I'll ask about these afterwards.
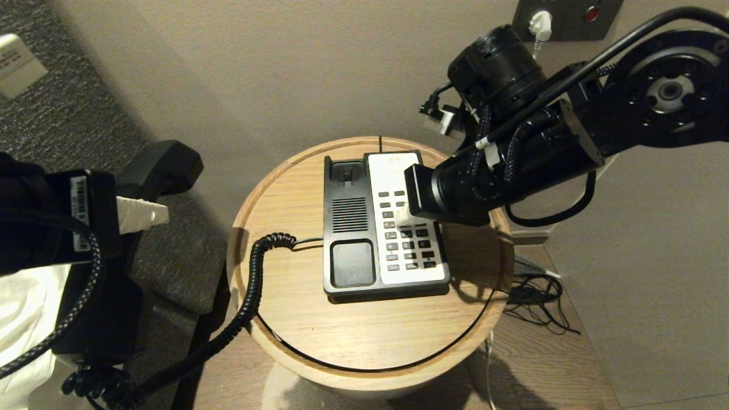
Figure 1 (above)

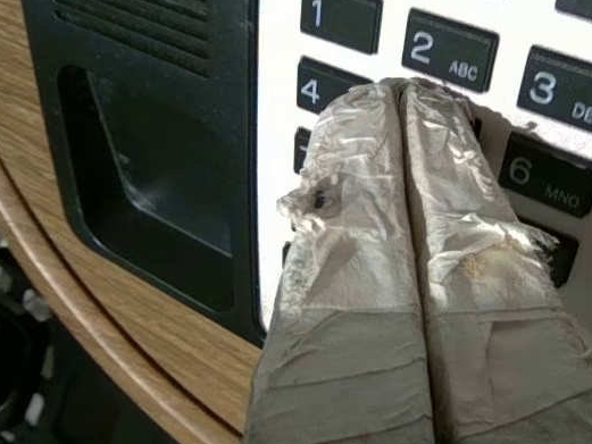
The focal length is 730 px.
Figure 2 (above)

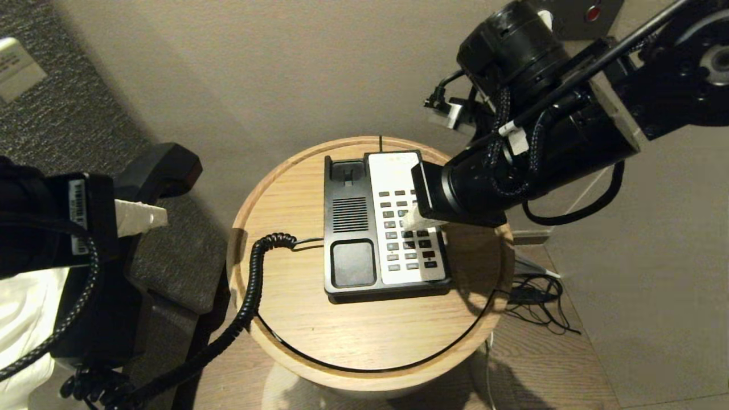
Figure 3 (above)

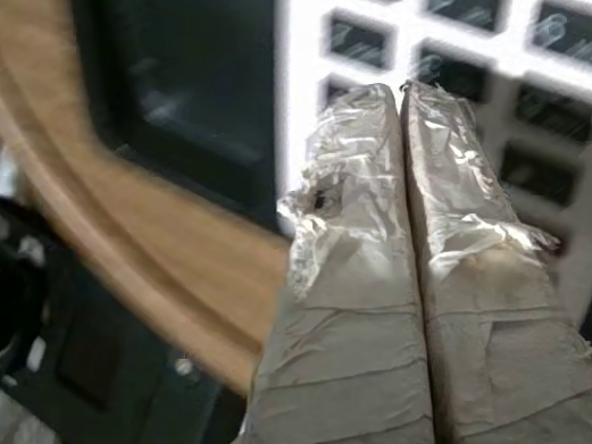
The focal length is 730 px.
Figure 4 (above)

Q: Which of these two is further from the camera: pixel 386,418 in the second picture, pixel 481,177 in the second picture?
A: pixel 481,177 in the second picture
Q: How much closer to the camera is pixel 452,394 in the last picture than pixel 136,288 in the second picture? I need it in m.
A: 0.193m
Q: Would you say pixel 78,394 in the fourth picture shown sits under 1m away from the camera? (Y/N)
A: Y
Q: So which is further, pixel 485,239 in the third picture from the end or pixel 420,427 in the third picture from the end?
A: pixel 485,239 in the third picture from the end
